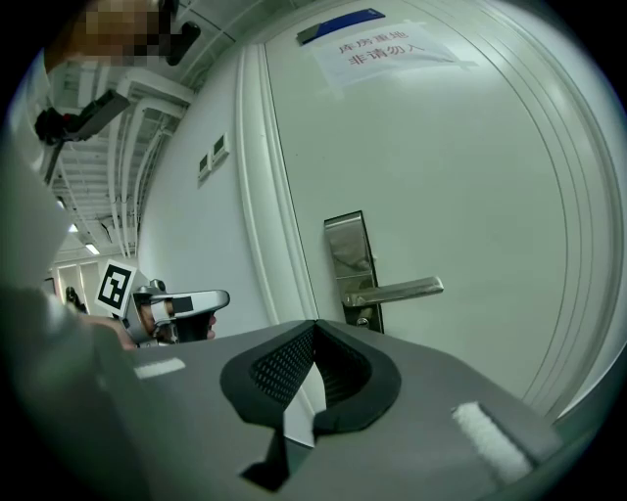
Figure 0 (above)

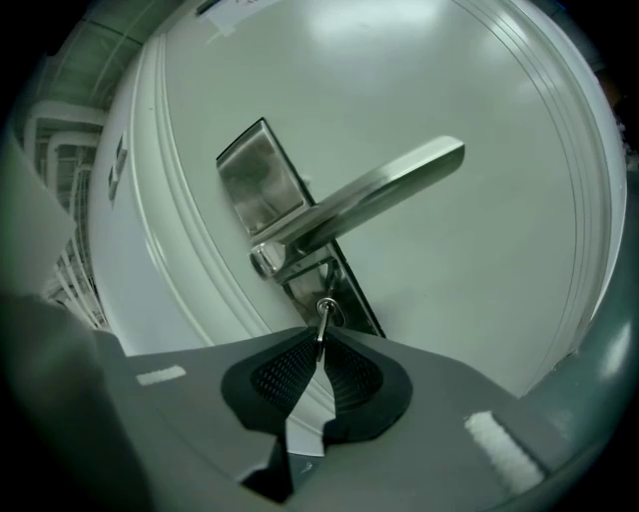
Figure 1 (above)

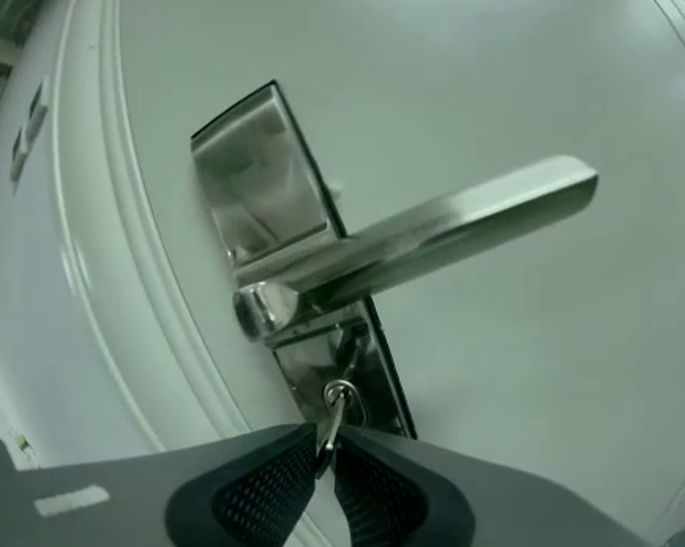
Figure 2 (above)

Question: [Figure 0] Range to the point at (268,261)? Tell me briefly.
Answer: The point at (268,261) sits about 31 cm away.

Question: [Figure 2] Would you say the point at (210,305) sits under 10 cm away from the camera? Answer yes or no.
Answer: no

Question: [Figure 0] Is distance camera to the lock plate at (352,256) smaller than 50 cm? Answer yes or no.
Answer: yes

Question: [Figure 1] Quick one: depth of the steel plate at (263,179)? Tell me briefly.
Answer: Looks like 12 cm.

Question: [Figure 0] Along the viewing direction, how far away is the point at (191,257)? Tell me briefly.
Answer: 55 cm.

